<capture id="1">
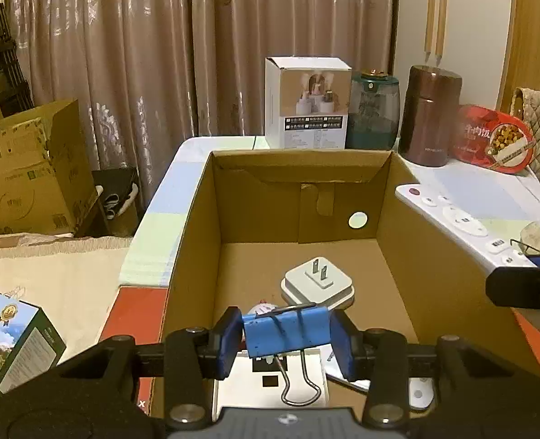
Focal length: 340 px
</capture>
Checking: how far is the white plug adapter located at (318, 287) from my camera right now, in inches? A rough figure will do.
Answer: It's roughly 13 inches from the lens.
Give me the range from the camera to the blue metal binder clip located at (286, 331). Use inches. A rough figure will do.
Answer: Its depth is about 6 inches.
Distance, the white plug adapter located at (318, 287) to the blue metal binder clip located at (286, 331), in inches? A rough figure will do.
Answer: 8 inches or so.
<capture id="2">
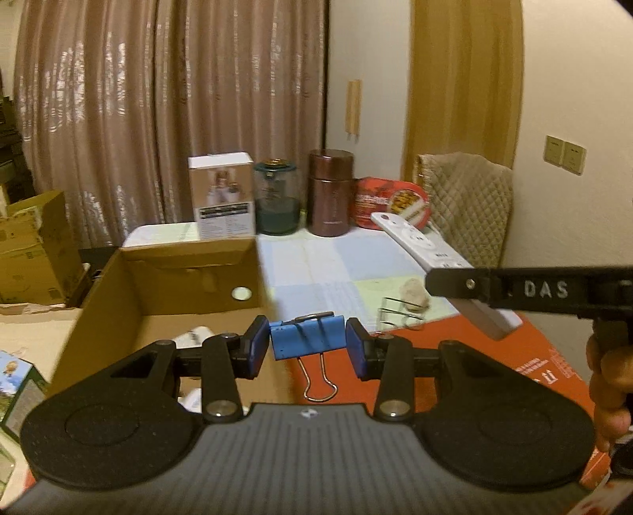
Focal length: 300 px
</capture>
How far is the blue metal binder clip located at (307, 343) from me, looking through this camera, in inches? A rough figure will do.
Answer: Its depth is about 6 inches.
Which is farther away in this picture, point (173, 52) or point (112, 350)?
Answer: Farther: point (173, 52)
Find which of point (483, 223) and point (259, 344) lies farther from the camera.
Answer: I'd go with point (483, 223).
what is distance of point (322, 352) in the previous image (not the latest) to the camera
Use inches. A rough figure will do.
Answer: I'd say 11 inches.
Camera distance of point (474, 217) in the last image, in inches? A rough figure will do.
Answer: Maybe 34 inches.
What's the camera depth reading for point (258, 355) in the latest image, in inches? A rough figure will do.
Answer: Close to 4 inches.
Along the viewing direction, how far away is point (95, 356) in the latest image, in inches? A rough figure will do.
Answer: 10 inches from the camera.
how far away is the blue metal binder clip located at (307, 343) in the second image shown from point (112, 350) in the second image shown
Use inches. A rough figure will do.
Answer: The distance is about 12 inches.
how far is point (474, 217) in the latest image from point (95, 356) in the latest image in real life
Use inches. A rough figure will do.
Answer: approx 40 inches
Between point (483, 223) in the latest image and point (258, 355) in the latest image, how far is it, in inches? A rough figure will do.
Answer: Approximately 39 inches.
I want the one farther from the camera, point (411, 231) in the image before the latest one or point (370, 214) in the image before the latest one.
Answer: I'd go with point (370, 214) in the image before the latest one.
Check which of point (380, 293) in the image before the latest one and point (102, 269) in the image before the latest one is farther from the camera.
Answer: Point (102, 269) in the image before the latest one is further away.
